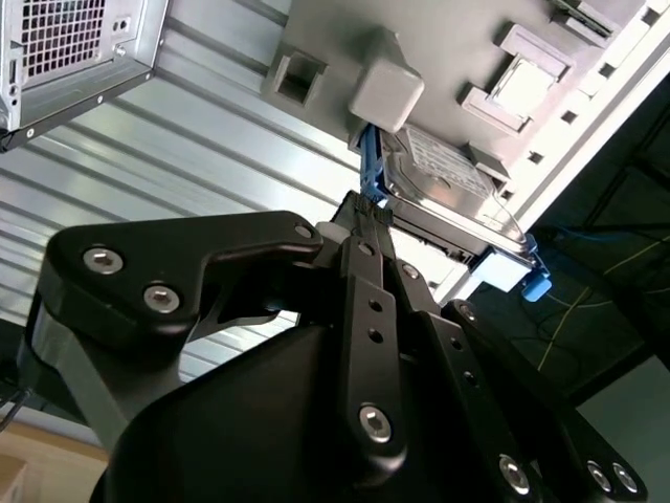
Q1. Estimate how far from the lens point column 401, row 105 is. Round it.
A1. 20 centimetres

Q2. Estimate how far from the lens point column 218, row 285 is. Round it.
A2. 9 centimetres

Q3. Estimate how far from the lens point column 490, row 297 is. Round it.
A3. 146 centimetres

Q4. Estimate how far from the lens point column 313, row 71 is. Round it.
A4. 31 centimetres

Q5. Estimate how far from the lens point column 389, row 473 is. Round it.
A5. 6 centimetres

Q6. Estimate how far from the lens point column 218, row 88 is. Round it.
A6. 34 centimetres

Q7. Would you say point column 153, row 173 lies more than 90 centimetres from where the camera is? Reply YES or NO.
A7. NO

